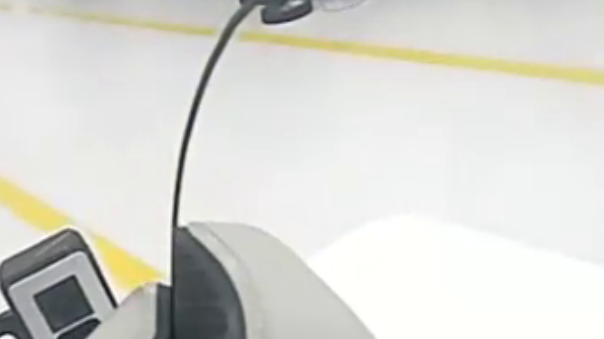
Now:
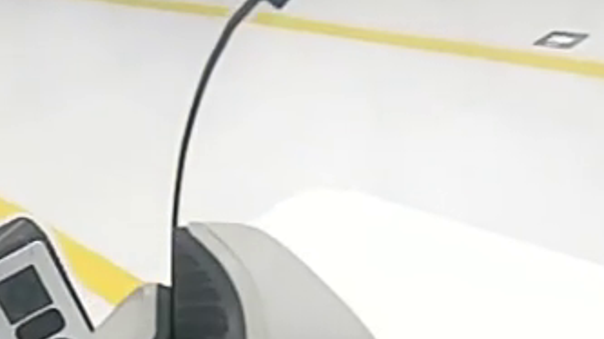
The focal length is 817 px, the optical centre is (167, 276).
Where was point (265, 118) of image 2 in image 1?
[349, 146]
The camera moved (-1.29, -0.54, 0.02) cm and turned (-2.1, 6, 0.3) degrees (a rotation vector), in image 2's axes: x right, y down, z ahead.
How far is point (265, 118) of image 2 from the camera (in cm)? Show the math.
Match in image 1: (349, 146)
Lens distortion: small
With the camera's turn undone = (349, 146) rotated by (2.1, -6, -0.3) degrees = (261, 117)
Shift in x = 261 - 265 = -4 px, too small to triangulate
Depth by eye ≈ 247.5 cm
